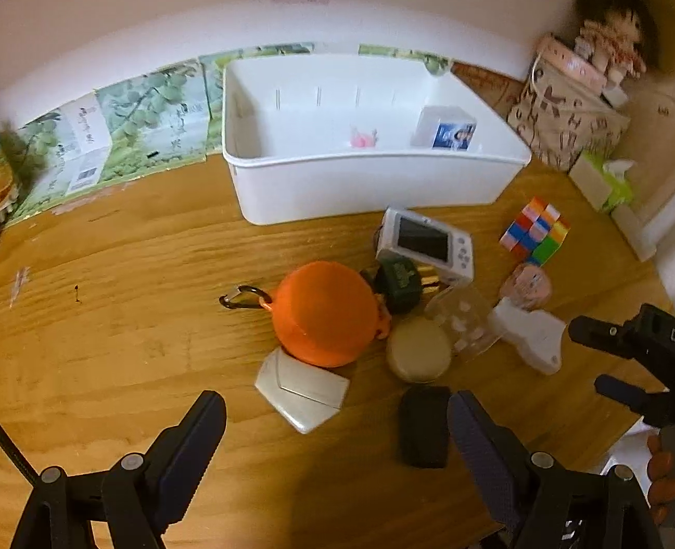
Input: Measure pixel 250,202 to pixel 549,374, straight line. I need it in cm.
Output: about 31.0 cm
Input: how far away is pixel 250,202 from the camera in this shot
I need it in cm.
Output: about 26.2 cm
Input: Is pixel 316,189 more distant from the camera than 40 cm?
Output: nope
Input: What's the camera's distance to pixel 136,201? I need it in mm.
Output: about 302 mm
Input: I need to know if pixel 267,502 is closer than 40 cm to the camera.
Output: yep
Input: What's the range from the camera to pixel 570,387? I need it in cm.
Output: about 24.1 cm
